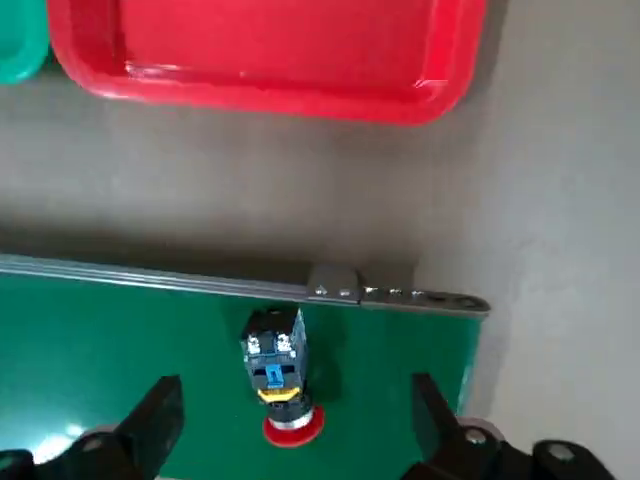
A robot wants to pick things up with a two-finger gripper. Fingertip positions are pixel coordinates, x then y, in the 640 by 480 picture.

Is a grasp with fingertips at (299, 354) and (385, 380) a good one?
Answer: No

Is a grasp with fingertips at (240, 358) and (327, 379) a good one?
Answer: Yes

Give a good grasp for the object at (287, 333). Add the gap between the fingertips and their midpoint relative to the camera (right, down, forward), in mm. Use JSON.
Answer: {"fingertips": [[245, 374], [327, 363]], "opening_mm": 53, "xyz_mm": [-22, 80, 243]}

